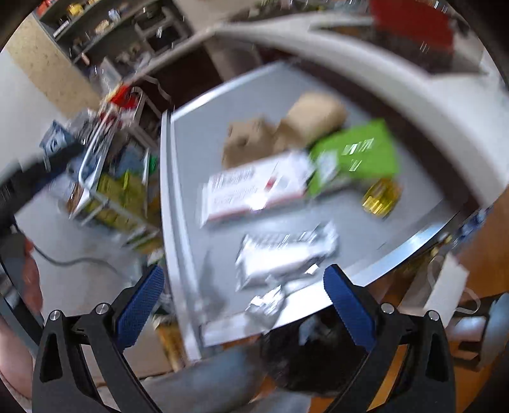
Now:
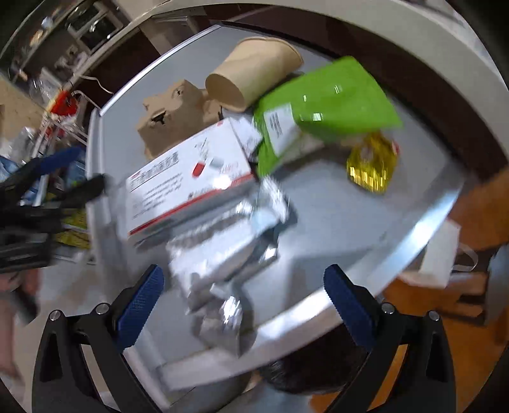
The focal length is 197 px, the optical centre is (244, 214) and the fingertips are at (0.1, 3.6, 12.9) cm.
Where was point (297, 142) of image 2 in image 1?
[336, 178]
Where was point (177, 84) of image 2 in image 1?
[255, 117]
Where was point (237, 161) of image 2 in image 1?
[296, 186]
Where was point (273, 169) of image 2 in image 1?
[317, 194]
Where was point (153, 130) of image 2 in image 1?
[235, 148]
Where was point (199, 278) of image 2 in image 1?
[261, 270]
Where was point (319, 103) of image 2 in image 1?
[354, 155]
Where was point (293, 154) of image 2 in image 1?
[331, 186]
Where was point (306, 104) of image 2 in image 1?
[346, 154]
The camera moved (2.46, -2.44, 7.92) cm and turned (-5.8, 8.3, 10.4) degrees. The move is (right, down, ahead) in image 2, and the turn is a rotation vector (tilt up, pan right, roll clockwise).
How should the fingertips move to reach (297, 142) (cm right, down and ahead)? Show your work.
Match in image 1: (336, 178)
Lens distortion: small
Without the rotation = (336, 178) rotated by (5.8, -8.3, -10.4) degrees = (296, 146)
Disparity in y = 146 − 142 = 4 px, too small to triangulate
Depth by eye ≈ 12.3 cm
Right of the camera ≈ 3.6 cm
Down from the camera ≈ -4.8 cm
Offset = (right, down, depth) − fingertips = (3.6, -4.8, 12.3) − (0.1, 3.6, 12.9) = (3.5, -8.4, -0.6) cm
If I closed now, would that point be between the fingertips? no
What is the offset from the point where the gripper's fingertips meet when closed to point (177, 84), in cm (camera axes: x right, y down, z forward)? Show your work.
Match in image 1: (255, 117)
Lens distortion: too large to triangulate
Depth by eye ≈ 17.2 cm
Right of the camera ≈ -7.5 cm
Down from the camera ≈ -14.3 cm
Offset = (right, down, depth) − fingertips = (-7.5, -14.3, 17.2) − (0.1, 3.6, 12.9) = (-7.6, -17.9, 4.3) cm
If I closed now, would that point be between the fingertips? no
